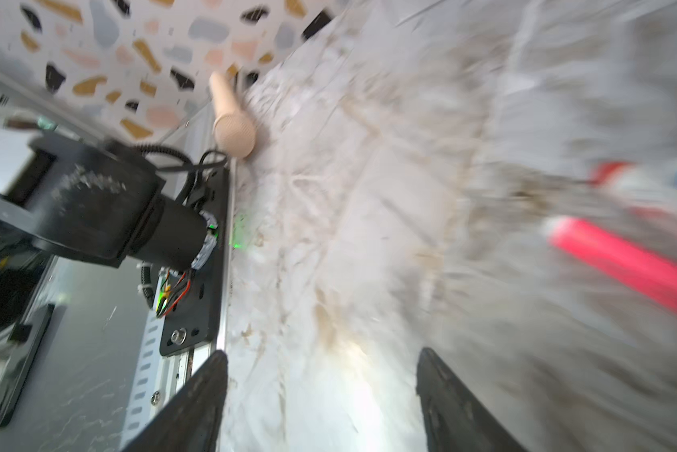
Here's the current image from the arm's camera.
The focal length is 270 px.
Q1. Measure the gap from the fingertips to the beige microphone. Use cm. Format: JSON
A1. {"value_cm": 28.1}

